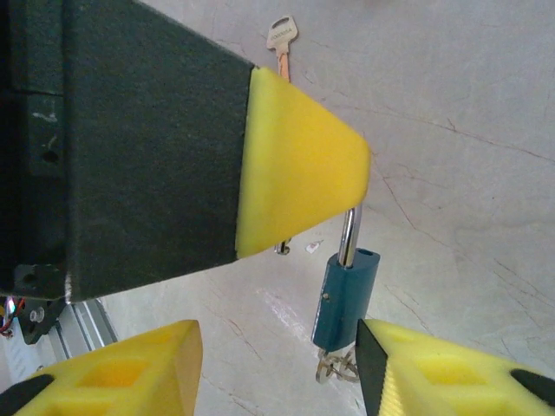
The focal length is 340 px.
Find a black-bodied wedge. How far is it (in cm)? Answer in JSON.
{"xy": [295, 165], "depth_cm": 6.4}
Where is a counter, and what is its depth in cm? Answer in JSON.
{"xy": [451, 113], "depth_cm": 16.6}
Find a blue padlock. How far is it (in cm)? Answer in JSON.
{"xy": [345, 299], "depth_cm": 9.2}
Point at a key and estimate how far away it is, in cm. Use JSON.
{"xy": [282, 39], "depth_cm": 23.2}
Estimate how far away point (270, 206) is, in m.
0.062
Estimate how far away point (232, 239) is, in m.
0.062
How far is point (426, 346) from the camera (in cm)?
7.3
